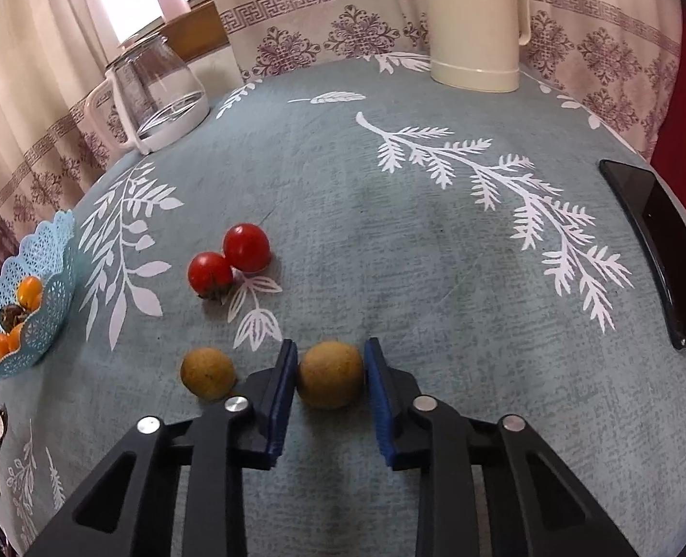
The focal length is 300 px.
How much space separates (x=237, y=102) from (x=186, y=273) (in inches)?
14.12

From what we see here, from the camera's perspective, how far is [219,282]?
157 millimetres

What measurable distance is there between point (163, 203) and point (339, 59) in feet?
1.490

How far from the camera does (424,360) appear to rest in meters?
0.121

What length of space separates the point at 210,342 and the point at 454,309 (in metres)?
0.127

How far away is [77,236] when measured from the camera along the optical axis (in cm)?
27.3

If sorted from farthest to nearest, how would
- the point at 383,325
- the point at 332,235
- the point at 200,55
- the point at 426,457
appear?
the point at 200,55
the point at 332,235
the point at 383,325
the point at 426,457

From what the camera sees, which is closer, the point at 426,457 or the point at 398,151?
the point at 426,457

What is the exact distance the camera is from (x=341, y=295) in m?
0.150

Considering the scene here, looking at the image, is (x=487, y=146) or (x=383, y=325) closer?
(x=383, y=325)

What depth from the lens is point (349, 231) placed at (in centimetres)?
17.5

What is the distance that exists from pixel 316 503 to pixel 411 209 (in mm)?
162

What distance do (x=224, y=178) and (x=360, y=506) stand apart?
26.7 centimetres

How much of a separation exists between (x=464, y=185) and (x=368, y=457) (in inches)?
6.59

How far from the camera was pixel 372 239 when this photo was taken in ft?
0.550

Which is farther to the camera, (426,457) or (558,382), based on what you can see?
(558,382)

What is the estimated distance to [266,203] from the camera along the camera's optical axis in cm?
21.1

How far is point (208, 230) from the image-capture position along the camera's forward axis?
208 millimetres

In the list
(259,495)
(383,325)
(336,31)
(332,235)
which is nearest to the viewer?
(259,495)

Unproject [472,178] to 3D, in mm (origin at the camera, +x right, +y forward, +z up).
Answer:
(89, 181, 68)

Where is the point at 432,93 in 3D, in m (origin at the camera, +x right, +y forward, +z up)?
(0.105, 0.281, 0.210)

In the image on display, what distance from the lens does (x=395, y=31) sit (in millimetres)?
400

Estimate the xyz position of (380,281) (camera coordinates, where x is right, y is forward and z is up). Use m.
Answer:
(0.019, 0.150, -0.002)
